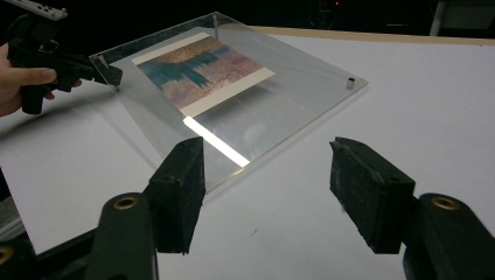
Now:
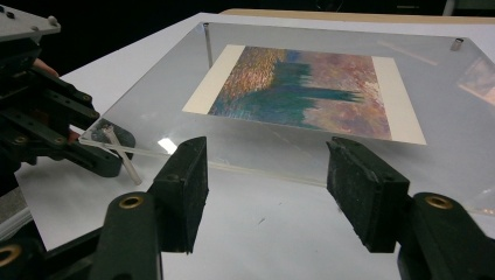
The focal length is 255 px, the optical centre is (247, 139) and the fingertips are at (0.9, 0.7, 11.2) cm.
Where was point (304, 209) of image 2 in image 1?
[296, 220]
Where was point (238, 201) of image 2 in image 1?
[232, 212]
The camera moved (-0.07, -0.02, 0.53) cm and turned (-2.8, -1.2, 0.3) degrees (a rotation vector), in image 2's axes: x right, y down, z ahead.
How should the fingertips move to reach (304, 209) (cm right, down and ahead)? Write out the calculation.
Match in image 1: (296, 220)
Lens distortion: small
With the camera's turn undone = (296, 220) rotated by (2.8, 1.2, -0.3) degrees = (301, 207)
Parallax in x = 301 - 304 = -3 px, too small to triangulate
Estimated depth ~ 18.2 cm
Right of the camera = (x - centre x) * depth / focal length = (304 - 247) * 18.2 / 255 = 4.1 cm
Down from the camera = (y - centre y) * depth / focal length = (209 - 139) * 18.2 / 255 = 5.0 cm
From the fingertips = (right, down, depth) - fingertips = (4.1, 5.0, 18.2) - (0.9, 0.7, 11.2) = (3.2, 4.3, 7.0) cm
Would the fingertips close on that exact spot? no
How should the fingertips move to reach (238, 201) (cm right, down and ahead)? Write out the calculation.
Match in image 1: (232, 212)
Lens distortion: small
With the camera's turn undone = (232, 212) rotated by (2.8, 1.2, -0.3) degrees = (238, 199)
Parallax in y = 199 - 201 = -2 px, too small to triangulate
Estimated depth ~ 19.9 cm
Right of the camera = (x - centre x) * depth / focal length = (238 - 247) * 19.9 / 255 = -0.7 cm
Down from the camera = (y - centre y) * depth / focal length = (201 - 139) * 19.9 / 255 = 4.8 cm
From the fingertips = (right, down, depth) - fingertips = (-0.7, 4.8, 19.9) - (0.9, 0.7, 11.2) = (-1.6, 4.1, 8.7) cm
Would the fingertips close on that exact spot? no
